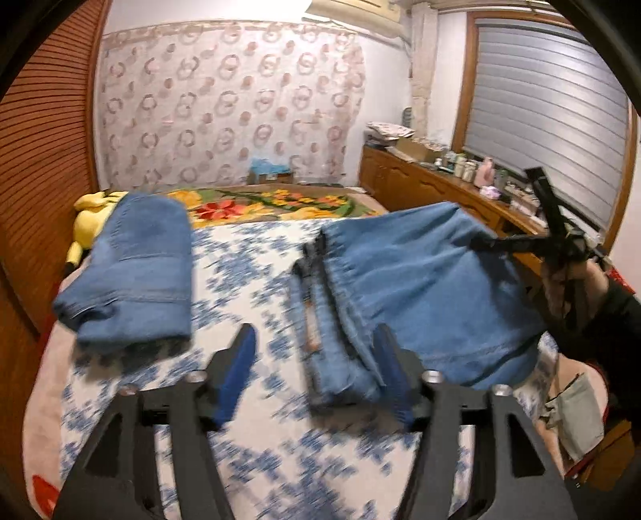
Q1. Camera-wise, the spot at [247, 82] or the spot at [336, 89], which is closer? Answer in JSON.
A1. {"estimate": "spot at [247, 82]"}

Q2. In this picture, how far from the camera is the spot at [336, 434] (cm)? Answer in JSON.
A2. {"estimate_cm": 16.8}

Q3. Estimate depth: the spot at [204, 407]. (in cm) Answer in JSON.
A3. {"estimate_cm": 6.2}

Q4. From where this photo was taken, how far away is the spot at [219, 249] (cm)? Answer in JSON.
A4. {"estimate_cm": 34.8}

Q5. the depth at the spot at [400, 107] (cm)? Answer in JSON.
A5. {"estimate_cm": 196.0}

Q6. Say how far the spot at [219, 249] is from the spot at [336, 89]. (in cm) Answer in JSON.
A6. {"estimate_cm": 204.6}

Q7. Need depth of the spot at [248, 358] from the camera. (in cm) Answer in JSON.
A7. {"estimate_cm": 9.7}

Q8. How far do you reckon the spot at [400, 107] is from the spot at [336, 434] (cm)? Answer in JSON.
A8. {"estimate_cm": 261.6}

